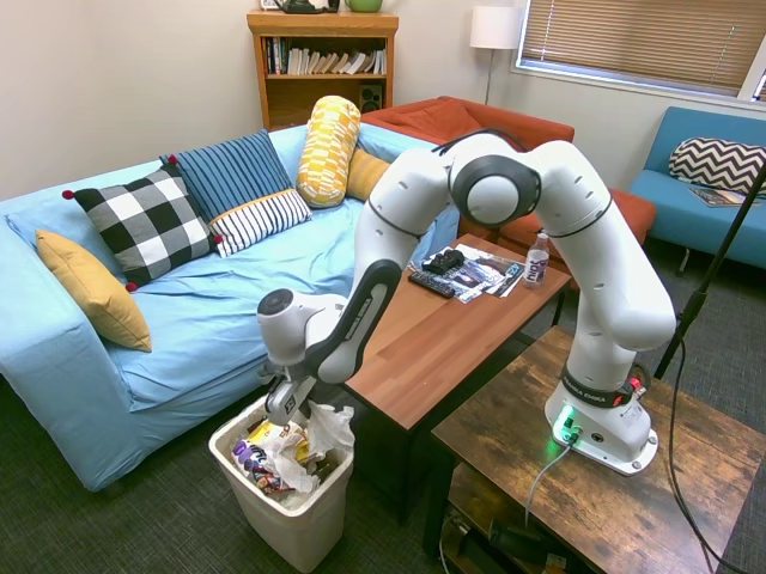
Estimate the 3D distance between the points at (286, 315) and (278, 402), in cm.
18.6
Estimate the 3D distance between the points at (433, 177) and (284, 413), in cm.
53.8
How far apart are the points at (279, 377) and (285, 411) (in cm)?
7.3
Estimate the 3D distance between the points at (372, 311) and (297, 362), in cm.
21.9
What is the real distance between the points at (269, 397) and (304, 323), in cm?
16.0
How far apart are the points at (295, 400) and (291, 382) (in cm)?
4.9
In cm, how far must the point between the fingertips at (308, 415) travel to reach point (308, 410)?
3.7
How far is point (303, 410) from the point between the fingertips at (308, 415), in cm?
3.8
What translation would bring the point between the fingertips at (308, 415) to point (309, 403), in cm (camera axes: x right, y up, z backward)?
0.8, 3.5, 3.3
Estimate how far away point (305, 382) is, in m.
0.988
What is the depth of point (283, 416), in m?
0.931
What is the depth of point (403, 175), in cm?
72.4
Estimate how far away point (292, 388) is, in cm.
94.3
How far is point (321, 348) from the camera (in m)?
0.802
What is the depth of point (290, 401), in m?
0.945
